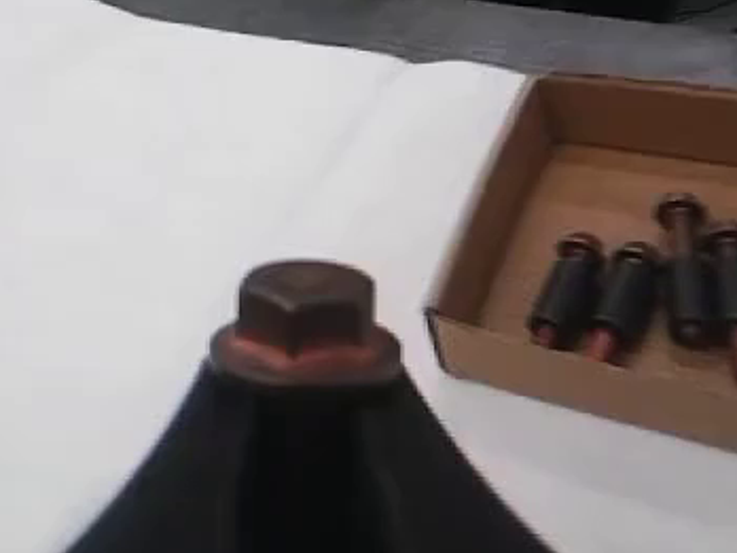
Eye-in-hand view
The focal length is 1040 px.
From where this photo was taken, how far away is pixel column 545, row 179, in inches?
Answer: 20 in from the camera.
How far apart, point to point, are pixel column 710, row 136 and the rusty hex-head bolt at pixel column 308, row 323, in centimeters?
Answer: About 42 cm, straight-line.
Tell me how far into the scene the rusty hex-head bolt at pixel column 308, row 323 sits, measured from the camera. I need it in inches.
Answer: Approximately 4 in.
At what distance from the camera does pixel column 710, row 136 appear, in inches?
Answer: Roughly 19 in from the viewpoint.
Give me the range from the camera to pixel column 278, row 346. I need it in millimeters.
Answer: Somewhere near 112 mm.
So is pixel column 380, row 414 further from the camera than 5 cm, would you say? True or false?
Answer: True
